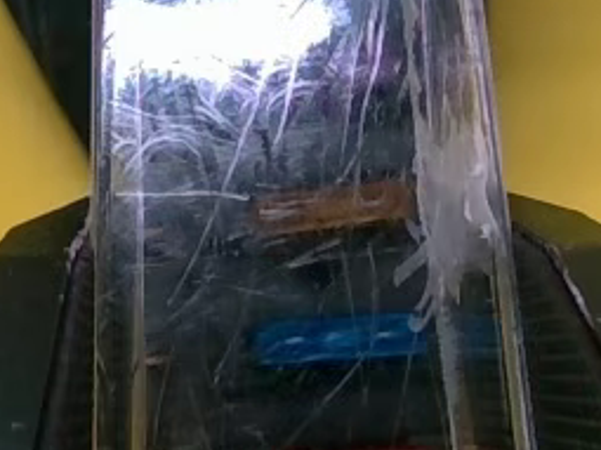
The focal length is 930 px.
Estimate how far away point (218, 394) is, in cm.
8.4
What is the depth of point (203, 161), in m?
0.088
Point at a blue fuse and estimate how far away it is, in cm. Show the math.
Location: (302, 342)
Opposite edges: (253, 345), (424, 336)
Size in the image = sqrt((424 - 253)^2 + (345 - 336)^2) = 171 px
Real size: about 1.6 cm
Depth = focal length * real size / size in the image = 930 * 1.6 / 171 = 8.7 cm
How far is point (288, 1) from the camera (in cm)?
9.2
